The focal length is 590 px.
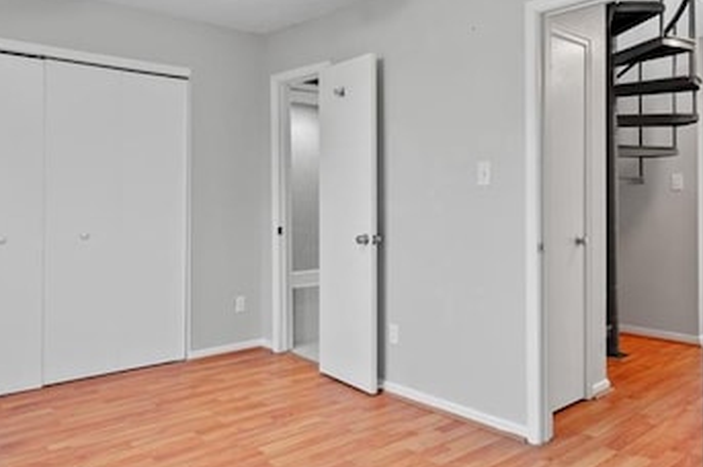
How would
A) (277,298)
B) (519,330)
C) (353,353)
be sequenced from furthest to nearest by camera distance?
(277,298), (353,353), (519,330)

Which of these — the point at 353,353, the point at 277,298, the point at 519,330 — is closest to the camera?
the point at 519,330

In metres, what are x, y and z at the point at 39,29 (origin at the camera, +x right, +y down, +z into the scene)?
(-1.87, -1.25, 3.67)

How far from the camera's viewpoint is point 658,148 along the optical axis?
4.39m

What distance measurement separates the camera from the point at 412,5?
10.7ft

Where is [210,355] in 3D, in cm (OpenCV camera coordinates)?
(-100, 86, 443)

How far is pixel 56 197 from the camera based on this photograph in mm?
3769

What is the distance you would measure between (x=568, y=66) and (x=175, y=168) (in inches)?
107

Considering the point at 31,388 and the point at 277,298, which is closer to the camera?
the point at 31,388

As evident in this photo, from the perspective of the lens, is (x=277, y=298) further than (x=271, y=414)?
Yes

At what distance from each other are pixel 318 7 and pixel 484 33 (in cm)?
139

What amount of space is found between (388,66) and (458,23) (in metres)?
0.57

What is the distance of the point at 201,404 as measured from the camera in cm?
343

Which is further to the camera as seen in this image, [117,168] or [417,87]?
[117,168]

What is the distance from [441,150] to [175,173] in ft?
6.68

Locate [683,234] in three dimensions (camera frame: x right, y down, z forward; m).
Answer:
(2.63, 0.00, 4.46)

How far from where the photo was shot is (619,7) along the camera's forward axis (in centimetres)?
354

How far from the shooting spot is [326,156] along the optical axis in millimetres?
3844

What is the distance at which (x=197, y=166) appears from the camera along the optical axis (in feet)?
14.2

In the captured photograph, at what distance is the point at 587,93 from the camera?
10.7ft

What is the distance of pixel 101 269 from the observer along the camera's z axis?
397 centimetres

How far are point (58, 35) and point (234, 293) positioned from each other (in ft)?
6.85

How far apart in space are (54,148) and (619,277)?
4328 millimetres
